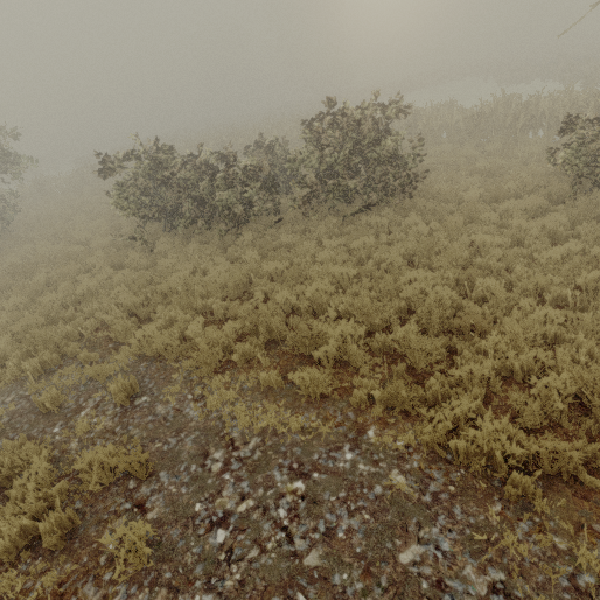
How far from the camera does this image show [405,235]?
384 inches

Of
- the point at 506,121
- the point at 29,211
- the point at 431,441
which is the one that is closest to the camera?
the point at 431,441

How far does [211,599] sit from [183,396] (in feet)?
10.3

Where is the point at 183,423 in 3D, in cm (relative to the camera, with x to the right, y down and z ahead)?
(-187, 196, 598)

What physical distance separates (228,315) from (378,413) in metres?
3.84

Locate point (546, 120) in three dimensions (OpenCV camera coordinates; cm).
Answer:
(1073, -787, 1662)

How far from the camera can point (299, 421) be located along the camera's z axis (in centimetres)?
554

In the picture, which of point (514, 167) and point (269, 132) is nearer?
point (514, 167)

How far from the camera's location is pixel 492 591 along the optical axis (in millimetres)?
3666

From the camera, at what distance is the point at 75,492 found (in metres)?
5.21

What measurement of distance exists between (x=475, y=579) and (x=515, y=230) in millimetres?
7301

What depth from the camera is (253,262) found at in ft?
31.5

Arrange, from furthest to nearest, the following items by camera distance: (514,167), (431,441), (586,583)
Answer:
(514,167)
(431,441)
(586,583)

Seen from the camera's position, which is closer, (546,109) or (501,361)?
(501,361)

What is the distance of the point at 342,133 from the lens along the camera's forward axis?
1139 cm

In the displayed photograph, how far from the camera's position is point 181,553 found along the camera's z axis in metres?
4.31

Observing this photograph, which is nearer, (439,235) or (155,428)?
(155,428)

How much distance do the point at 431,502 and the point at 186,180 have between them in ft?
38.8

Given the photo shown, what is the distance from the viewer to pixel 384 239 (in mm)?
9929

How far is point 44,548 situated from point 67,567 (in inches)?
23.5
